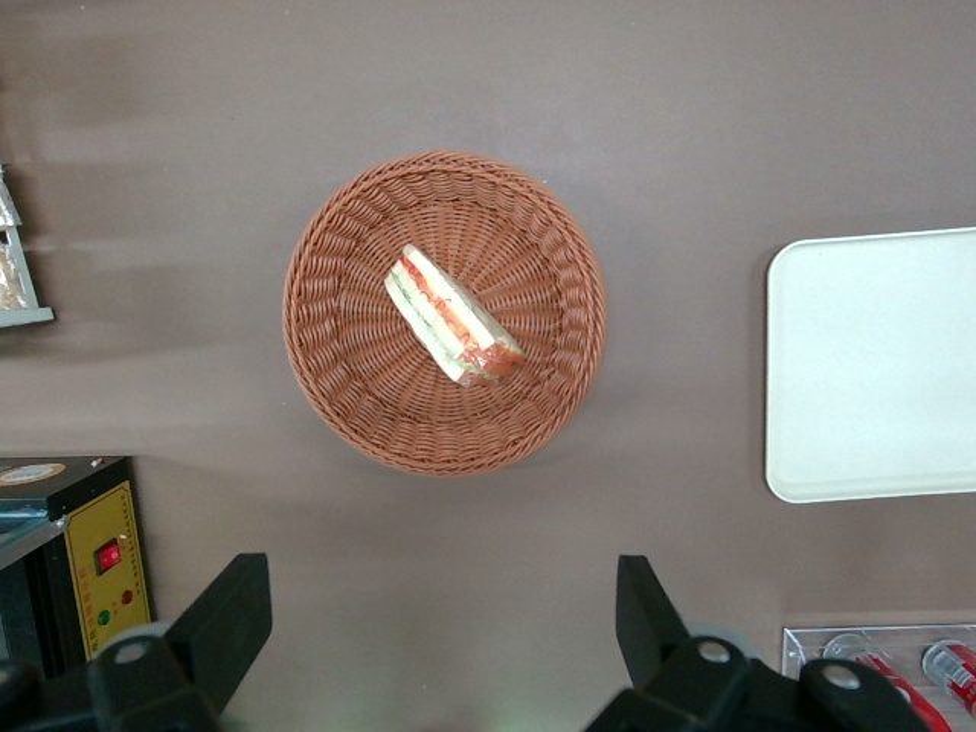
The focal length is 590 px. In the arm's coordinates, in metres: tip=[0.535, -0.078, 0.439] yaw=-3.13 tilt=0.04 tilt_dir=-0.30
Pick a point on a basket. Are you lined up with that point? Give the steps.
Basket: pixel (482, 220)
Going straight down, the gripper lands at: (489, 376)
Gap right in the image ~ -0.008 m
Gap up in the image ~ 0.134 m
Image right, in the arm's axes = (cos(yaw), sin(yaw)) = (cos(-3.13), sin(-3.13)) = (-1.000, -0.012)
Image up, in the arm's axes = (-sin(yaw), cos(yaw)) = (0.012, -1.000)
Move = gap right * image right + gap up * image up = -0.008 * (-1.000, -0.012) + 0.134 * (0.012, -1.000) = (0.010, -0.134) m
Target = tip + move = (0.535, -0.078) + (0.010, -0.134) = (0.545, -0.212) m
Length of the move = sqrt(0.010**2 + (-0.134)**2) = 0.134 m
Lined up (within 0.02 m)? 0.134 >= 0.02, so no
